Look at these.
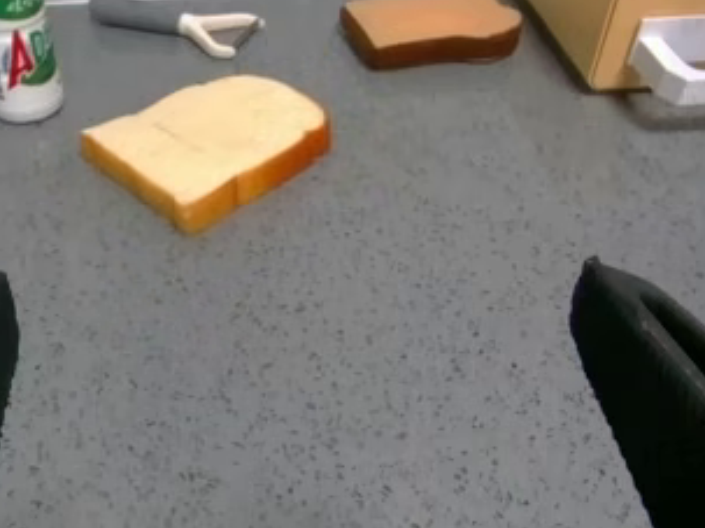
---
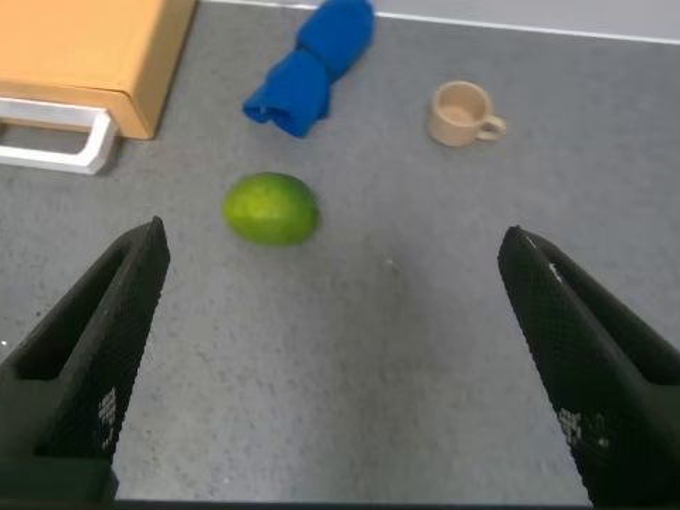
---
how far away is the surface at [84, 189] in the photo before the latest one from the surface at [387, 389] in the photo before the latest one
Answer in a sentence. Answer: It comes to 22.3 centimeters.
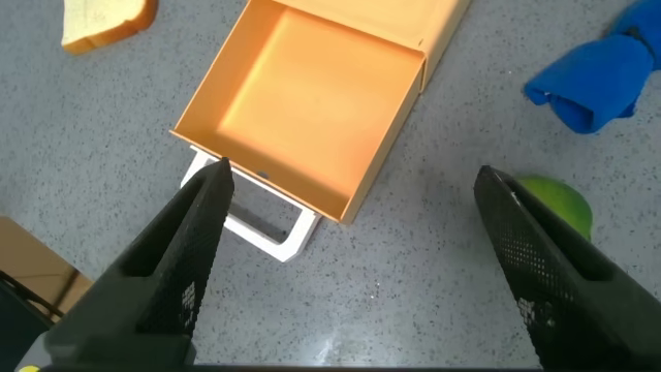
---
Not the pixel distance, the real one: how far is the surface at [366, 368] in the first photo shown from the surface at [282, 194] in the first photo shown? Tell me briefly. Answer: roughly 14.0 centimeters
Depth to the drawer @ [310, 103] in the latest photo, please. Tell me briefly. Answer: Somewhere near 37.5 centimeters.
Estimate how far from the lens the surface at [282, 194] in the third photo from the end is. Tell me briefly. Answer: Approximately 44.2 centimeters.
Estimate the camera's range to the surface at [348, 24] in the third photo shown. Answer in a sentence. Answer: The depth is 29.9 centimeters.
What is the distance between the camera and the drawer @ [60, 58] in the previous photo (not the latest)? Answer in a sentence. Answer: I'd estimate 40.6 centimeters.
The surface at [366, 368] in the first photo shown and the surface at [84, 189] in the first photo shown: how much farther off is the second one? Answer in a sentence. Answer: The surface at [84, 189] in the first photo shown is 8.9 centimeters farther back.
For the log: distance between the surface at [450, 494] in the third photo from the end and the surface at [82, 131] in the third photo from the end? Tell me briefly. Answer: Roughly 33.6 centimeters in a straight line.
